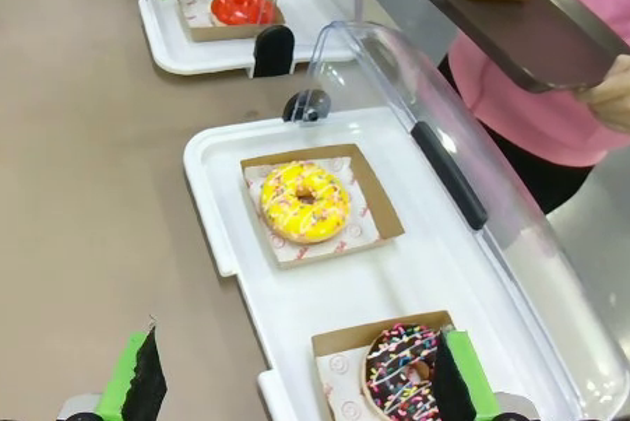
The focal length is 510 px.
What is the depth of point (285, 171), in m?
0.536
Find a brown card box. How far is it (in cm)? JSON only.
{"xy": [390, 227], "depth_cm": 52.1}
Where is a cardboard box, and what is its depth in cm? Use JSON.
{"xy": [200, 34], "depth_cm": 67.1}
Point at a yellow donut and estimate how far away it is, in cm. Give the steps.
Pixel: (306, 206)
Edges: (260, 202), (349, 202)
Apparent span = 349 − 260 = 89 px
Real span ≈ 9.4 cm
Distance = focal length × real span ÷ apparent span = 510 × 9.4 ÷ 89 = 53.9 cm
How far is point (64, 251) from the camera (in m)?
0.471
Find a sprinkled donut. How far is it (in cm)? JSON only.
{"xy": [400, 365], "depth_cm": 41.5}
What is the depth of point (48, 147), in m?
0.542
